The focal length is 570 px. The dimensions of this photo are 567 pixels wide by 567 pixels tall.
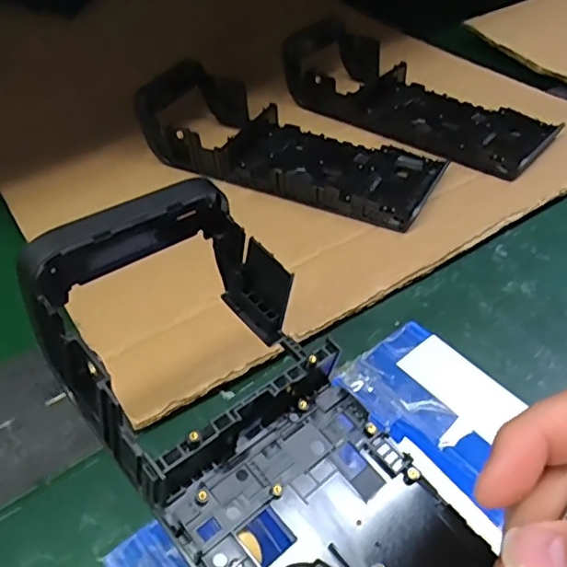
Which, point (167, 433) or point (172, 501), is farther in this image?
point (167, 433)

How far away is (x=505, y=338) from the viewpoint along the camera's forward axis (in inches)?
12.39

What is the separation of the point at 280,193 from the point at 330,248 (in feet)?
0.21

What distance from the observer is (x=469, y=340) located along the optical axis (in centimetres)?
31.3

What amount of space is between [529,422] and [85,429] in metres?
0.20

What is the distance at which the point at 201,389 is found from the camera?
10.97 inches

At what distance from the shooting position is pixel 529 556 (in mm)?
139

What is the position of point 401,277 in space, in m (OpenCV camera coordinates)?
(0.069, -0.004, 0.334)

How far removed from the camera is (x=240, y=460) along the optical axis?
0.592 feet

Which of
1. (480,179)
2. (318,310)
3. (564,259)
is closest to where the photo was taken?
(318,310)

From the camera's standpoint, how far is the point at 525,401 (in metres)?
0.28

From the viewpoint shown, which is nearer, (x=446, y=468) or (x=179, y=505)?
(x=179, y=505)

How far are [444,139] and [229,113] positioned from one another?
0.564 ft

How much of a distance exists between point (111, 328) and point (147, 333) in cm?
2.1

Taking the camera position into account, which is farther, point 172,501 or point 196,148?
point 196,148

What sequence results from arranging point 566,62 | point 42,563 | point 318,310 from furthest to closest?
point 566,62 > point 318,310 > point 42,563

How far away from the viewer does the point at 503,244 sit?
0.37m

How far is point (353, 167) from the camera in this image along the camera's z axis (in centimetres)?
40.7

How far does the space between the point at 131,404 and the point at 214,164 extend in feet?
0.66

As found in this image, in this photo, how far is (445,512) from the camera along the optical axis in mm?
183

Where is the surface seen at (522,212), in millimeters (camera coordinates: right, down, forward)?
(156, -47, 373)

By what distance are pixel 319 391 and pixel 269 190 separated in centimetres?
22.0

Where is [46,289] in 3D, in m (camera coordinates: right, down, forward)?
(-0.072, 0.002, 0.173)
